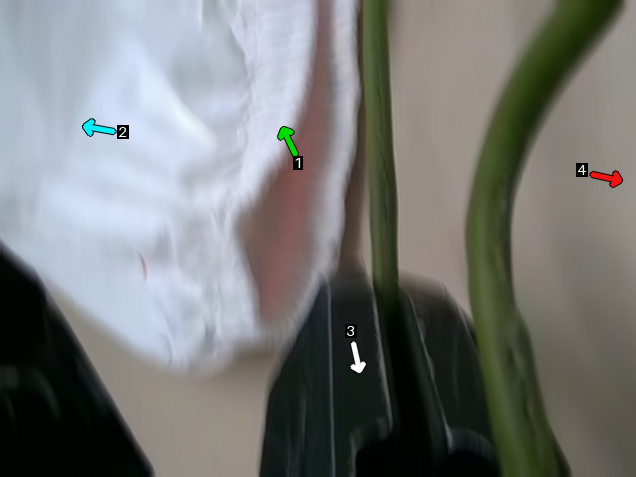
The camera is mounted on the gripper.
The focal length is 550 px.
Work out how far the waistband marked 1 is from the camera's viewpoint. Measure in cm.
15.6 cm
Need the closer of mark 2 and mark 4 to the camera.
Mark 4
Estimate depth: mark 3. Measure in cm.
6.3 cm
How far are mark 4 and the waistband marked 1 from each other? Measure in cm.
8.7 cm
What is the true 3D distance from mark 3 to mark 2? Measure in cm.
20.6 cm
